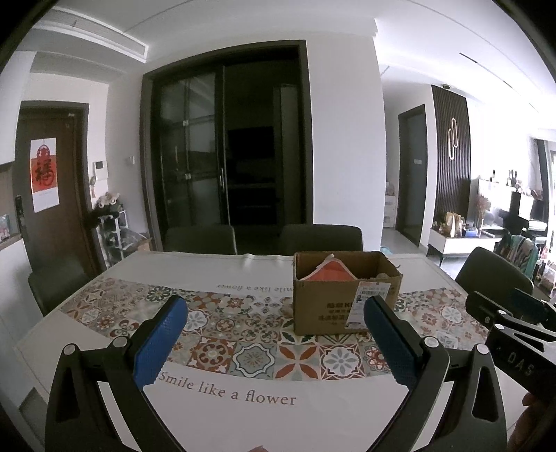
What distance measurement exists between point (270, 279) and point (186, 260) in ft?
1.33

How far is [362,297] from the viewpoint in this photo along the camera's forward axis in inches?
16.05

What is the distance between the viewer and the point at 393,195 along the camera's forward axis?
11.403ft

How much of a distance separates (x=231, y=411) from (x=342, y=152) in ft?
5.38

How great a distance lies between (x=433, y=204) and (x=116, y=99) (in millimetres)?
4003

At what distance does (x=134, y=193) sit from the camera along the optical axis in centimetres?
177.1

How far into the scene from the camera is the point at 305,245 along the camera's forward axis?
0.91m

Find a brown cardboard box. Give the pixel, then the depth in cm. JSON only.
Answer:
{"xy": [342, 298], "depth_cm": 41.2}

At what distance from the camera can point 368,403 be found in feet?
0.87

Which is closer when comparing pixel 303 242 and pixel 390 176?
pixel 303 242

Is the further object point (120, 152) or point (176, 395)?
point (120, 152)

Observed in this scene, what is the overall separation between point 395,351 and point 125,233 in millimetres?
2281

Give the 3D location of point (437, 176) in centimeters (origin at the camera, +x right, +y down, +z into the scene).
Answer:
(206.9, -76.7, 207.6)

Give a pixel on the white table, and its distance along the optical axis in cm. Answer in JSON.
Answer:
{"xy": [243, 413], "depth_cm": 26.8}

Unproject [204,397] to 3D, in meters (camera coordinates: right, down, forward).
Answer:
(-0.129, 0.296, 0.294)

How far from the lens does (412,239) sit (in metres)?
2.96

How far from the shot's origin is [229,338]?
0.45m

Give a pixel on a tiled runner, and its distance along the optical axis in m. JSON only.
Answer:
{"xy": [243, 330], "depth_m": 0.483}

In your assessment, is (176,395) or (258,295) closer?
(176,395)

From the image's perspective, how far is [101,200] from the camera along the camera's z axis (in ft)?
5.43
